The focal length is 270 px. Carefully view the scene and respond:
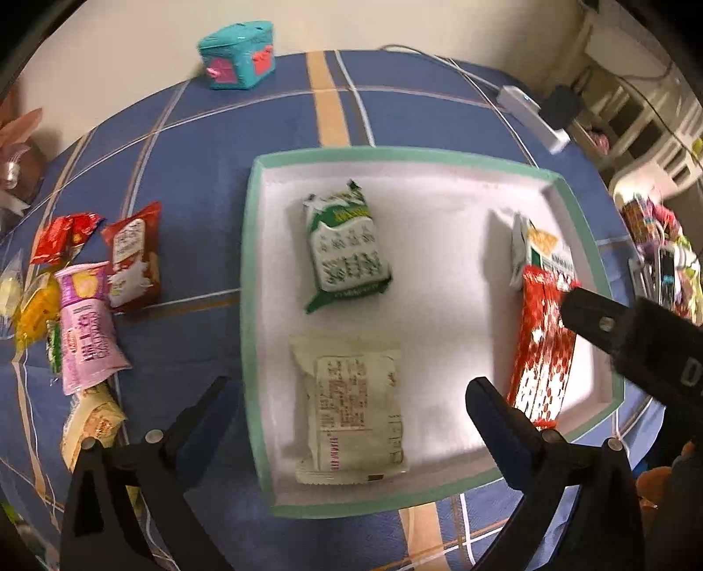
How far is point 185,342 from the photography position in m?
0.153

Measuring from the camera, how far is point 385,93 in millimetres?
236

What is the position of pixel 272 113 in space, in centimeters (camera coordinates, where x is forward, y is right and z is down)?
(21.6, -7.8, -19.0)

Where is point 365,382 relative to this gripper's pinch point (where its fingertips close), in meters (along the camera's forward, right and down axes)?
(0.007, 0.009, 0.008)

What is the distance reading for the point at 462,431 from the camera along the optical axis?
5.80 inches

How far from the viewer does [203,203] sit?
183mm

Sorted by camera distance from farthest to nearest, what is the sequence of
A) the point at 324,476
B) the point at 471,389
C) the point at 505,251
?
the point at 505,251
the point at 324,476
the point at 471,389

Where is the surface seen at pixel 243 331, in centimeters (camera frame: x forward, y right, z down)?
(13.2, -5.5, 1.6)

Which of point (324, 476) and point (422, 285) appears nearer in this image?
point (324, 476)

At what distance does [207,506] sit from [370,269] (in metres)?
0.189

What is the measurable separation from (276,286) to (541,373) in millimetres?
184

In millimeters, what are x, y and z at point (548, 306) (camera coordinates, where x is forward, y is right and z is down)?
(147, 134, 3)

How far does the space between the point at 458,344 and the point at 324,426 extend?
0.097m

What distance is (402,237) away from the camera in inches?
7.13

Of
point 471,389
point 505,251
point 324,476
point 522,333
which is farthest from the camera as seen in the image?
point 505,251

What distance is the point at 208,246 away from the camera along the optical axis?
173 mm

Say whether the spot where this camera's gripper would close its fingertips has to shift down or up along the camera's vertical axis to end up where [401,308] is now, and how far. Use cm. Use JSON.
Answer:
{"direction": "up", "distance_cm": 3.0}

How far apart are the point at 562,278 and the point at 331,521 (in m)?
0.230

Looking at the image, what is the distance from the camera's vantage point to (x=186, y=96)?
9.17 inches

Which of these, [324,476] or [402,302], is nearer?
[324,476]

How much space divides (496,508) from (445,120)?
1.179 feet

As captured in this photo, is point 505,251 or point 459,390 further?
point 505,251

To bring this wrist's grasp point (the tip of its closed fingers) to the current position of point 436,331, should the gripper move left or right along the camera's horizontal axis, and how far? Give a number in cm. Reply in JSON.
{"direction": "right", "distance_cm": 5.5}

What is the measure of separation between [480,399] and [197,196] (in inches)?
9.18

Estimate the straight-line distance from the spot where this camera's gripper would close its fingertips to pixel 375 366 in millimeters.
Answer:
19

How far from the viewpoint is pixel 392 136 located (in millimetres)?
213

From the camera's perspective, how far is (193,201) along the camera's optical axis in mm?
182
